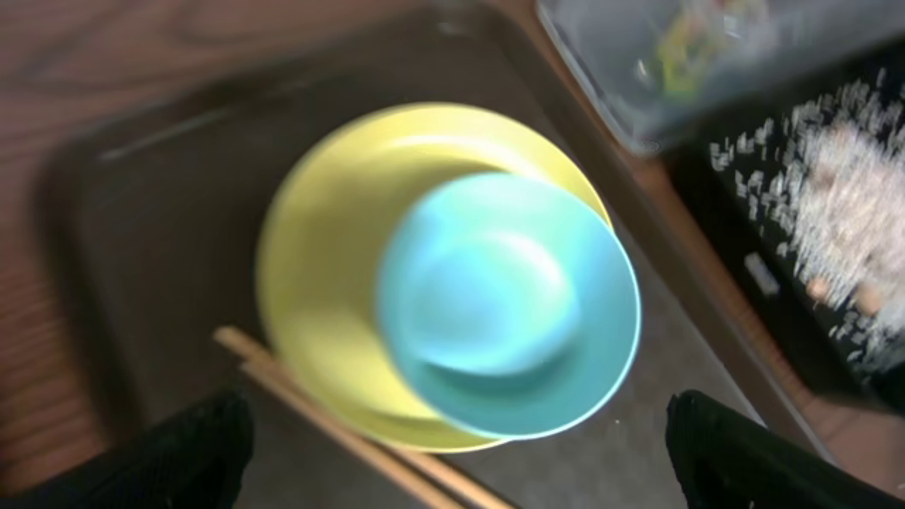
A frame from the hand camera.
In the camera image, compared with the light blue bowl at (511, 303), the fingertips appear lower.
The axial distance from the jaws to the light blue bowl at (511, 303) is 14.1 centimetres.
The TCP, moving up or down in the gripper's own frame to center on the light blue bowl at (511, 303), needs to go 6.1 centimetres down.
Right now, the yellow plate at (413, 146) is 19.1 centimetres from the gripper tips.
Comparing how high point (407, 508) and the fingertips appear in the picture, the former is lower.
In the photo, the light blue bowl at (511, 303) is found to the right of the gripper.
